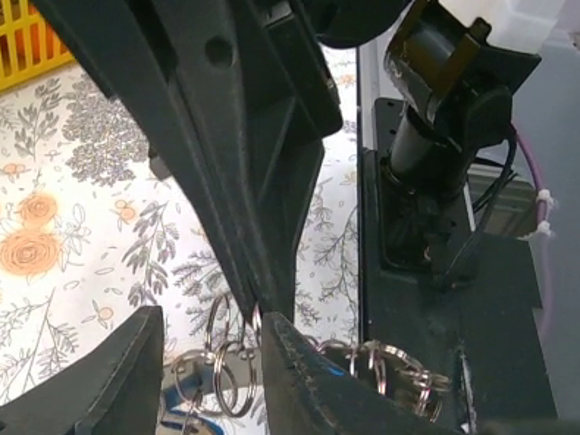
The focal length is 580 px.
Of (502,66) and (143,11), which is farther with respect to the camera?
(502,66)

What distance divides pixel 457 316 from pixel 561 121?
27.8 cm

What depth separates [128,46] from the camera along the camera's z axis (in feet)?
0.54

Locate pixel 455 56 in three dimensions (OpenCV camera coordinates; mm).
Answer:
(100, -97, 372)

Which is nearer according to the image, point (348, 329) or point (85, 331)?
point (85, 331)

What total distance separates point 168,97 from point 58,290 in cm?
25.1

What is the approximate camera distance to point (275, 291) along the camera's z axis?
6.49 inches

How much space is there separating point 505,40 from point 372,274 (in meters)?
0.17

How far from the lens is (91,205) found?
0.43 m

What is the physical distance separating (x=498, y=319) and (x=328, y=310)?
0.12 m

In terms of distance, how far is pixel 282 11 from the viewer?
0.19m

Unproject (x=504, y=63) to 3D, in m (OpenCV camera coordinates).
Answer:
(0.130, -0.093, 0.377)

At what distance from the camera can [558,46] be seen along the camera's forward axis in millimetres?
685

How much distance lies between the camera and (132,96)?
0.559 feet

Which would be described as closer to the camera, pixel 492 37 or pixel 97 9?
pixel 97 9

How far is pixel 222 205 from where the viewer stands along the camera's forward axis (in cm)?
16.7

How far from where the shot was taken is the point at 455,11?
0.38 meters

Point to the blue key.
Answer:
[194,434]
